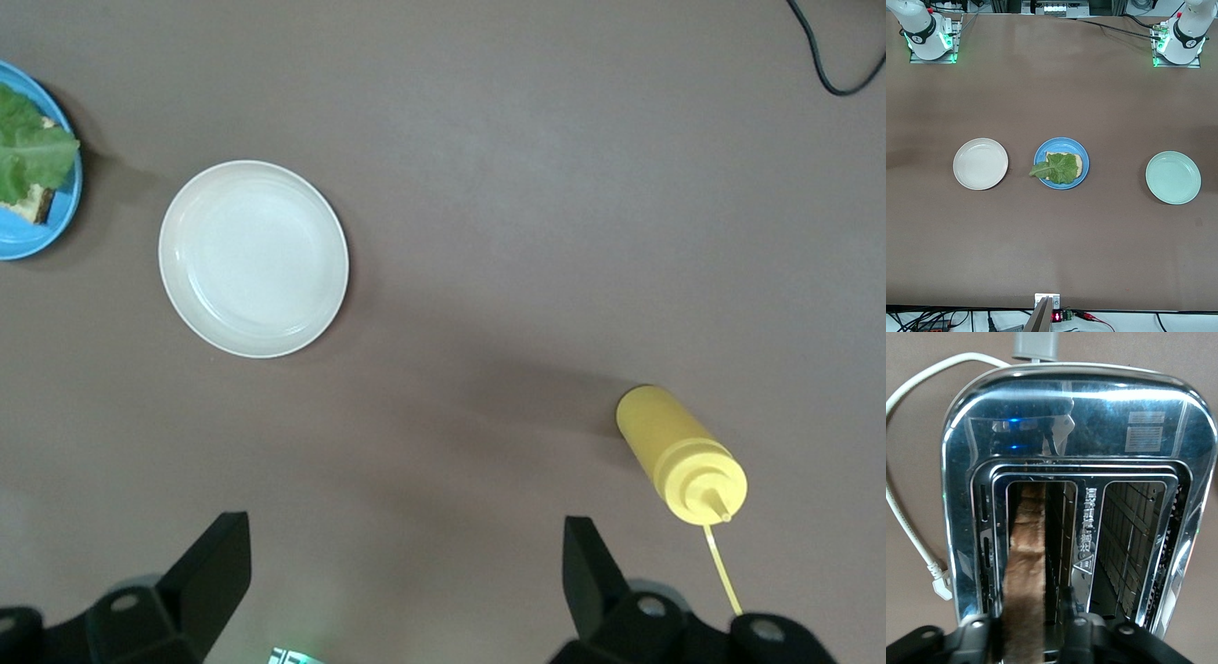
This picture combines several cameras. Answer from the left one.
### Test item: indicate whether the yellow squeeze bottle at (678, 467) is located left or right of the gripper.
right

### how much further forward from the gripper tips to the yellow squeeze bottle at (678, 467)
around 23.0 cm

